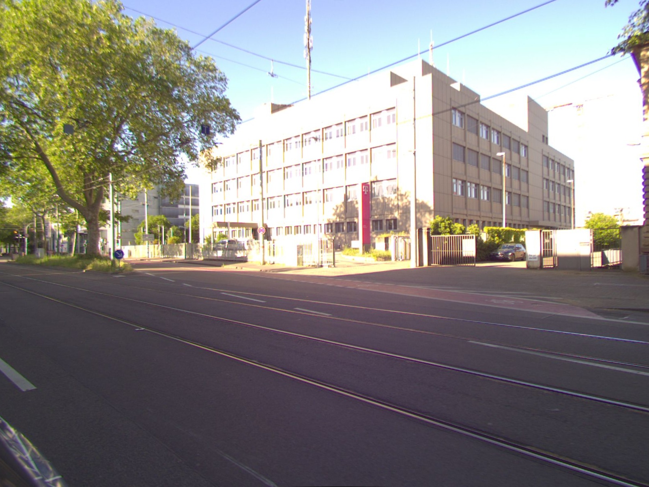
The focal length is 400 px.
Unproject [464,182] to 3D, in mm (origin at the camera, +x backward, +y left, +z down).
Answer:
(-55823, -19651, -8278)

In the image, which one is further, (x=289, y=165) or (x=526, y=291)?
(x=289, y=165)

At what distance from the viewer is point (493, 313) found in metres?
8.65

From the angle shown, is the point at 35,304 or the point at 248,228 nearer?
the point at 35,304

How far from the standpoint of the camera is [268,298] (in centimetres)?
1216

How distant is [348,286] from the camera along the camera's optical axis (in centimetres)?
1569

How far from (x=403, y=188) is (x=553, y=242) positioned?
30.4 metres

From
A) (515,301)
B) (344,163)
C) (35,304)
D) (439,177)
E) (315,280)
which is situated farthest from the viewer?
(344,163)

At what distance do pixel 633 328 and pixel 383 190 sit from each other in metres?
48.7

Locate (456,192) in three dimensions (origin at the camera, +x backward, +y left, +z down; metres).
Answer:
(-54.23, -17.90, -6.80)

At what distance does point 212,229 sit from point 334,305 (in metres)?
63.0

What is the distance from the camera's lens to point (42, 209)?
56.0 meters

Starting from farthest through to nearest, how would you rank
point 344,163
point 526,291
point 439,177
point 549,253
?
point 344,163
point 439,177
point 549,253
point 526,291

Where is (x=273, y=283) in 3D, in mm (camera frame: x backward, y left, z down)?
(-17848, 2236, 1677)

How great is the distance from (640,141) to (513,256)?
47.7 ft

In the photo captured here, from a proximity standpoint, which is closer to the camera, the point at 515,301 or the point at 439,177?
the point at 515,301

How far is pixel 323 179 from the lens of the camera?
6272cm

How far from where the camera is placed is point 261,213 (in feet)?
242

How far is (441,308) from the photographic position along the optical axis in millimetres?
9412

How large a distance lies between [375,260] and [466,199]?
28.9 m

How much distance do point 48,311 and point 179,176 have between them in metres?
25.3

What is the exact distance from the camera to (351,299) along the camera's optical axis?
1137 cm

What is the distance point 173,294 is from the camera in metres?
13.8
